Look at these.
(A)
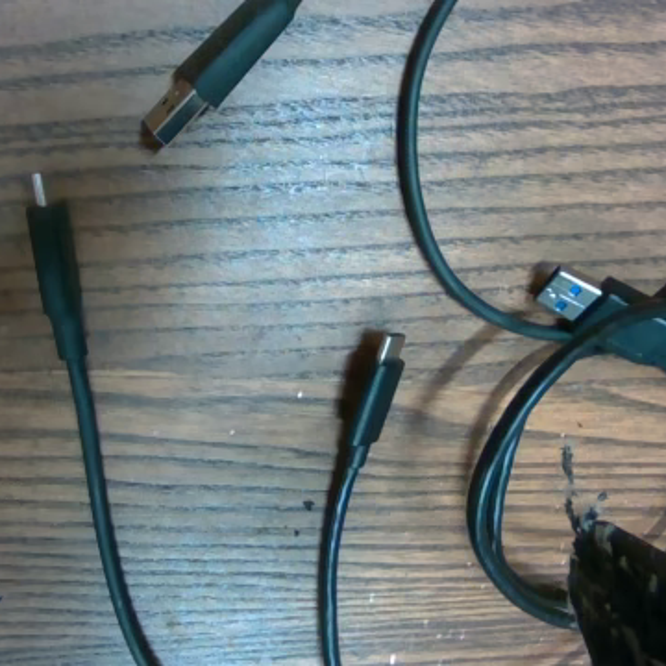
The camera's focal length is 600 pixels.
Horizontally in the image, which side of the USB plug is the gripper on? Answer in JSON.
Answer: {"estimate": "right"}
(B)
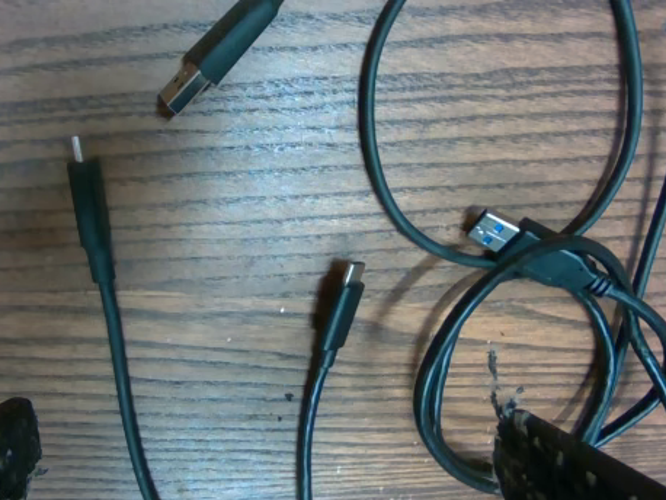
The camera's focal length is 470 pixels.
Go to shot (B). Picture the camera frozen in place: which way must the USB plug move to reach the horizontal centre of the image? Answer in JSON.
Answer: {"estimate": "right"}
